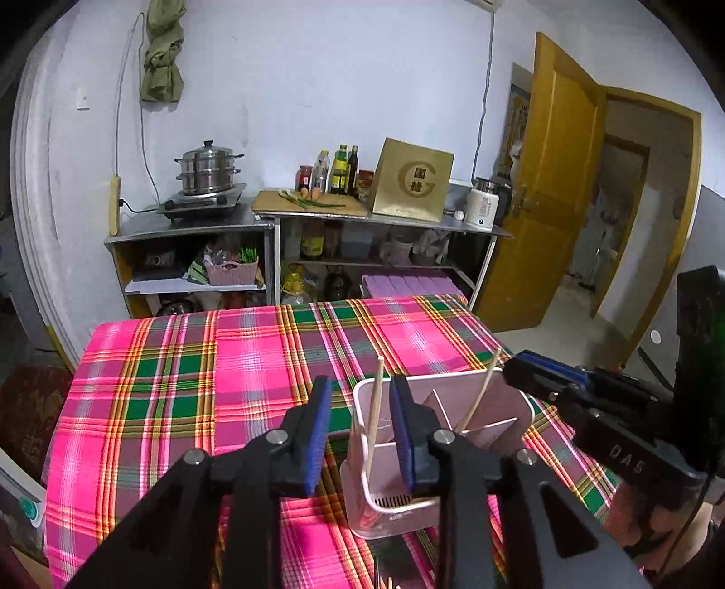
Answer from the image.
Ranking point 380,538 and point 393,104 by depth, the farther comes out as point 393,104.
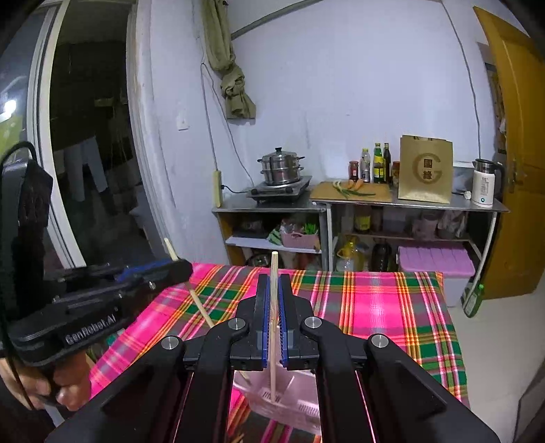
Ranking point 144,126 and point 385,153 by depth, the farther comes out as point 385,153.
